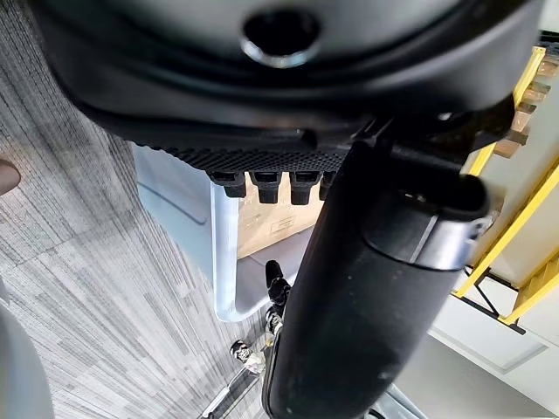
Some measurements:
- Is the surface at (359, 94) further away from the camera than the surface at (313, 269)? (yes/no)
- No.
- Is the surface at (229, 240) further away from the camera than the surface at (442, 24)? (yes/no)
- Yes.
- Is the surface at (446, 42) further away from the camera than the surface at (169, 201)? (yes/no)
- No.
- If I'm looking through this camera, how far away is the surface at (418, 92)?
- It's 47 millimetres away.
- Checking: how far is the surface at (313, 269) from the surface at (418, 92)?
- It's about 45 millimetres.
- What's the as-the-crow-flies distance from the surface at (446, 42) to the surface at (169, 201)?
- ~447 millimetres
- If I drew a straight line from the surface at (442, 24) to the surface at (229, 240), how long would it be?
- roughly 305 millimetres
